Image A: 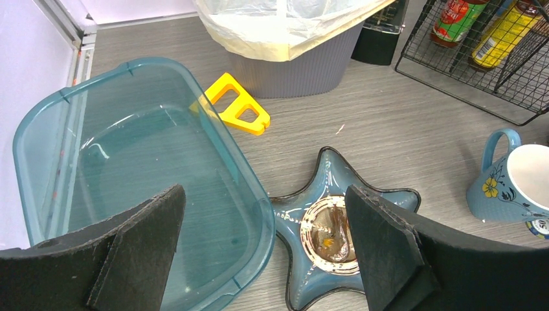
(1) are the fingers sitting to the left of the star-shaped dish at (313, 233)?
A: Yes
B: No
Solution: A
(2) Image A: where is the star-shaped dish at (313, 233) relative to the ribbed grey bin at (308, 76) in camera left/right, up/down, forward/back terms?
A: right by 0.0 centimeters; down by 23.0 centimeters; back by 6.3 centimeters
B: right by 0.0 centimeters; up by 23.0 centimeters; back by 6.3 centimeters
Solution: A
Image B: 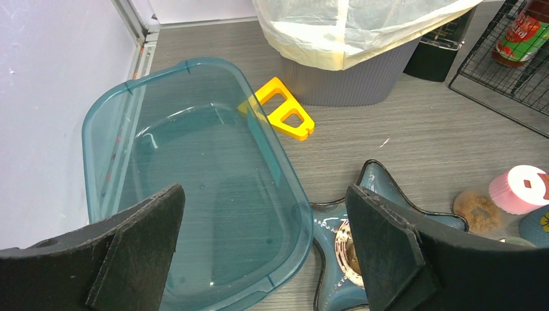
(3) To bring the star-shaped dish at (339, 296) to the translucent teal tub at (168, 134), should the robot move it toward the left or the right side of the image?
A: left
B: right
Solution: A
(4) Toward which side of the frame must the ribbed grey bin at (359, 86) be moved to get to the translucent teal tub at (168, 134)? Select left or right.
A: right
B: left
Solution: B
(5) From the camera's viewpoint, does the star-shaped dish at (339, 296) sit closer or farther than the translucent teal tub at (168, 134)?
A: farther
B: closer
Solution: B
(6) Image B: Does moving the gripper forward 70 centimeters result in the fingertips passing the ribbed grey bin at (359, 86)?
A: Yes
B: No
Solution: A
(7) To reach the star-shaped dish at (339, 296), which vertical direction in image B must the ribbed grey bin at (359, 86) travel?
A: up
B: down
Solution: B
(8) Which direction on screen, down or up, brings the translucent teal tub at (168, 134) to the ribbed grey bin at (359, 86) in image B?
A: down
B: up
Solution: B
